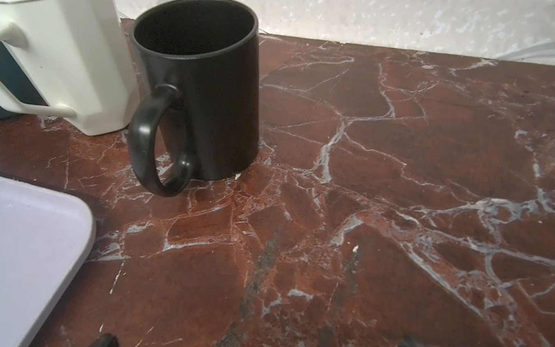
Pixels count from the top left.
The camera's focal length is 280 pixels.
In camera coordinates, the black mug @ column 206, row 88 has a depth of 6.5 inches.
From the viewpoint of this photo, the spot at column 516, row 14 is 14.4 inches away.
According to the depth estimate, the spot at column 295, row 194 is 8.5 inches from the camera.
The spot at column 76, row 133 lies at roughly 9.9 inches from the camera.
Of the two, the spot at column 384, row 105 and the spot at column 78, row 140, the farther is the spot at column 384, row 105.
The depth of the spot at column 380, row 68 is 13.3 inches.
